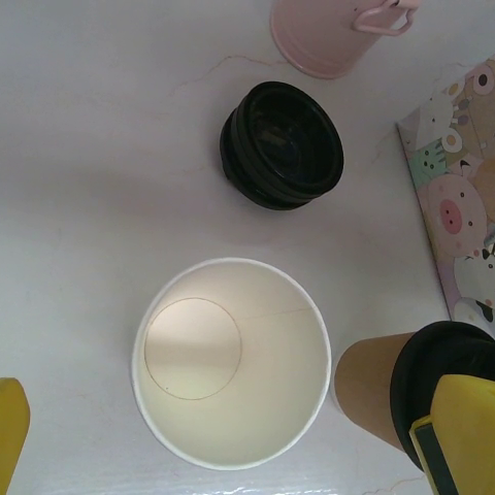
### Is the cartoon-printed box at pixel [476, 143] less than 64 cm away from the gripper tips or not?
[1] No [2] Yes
[2] Yes

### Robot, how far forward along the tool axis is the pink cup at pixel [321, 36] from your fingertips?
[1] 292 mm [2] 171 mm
[1] 292 mm

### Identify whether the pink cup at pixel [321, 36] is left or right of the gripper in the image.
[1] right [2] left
[1] right

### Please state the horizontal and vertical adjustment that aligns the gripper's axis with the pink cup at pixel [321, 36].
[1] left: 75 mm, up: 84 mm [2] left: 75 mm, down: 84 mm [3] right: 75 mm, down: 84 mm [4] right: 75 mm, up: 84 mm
[4] right: 75 mm, up: 84 mm

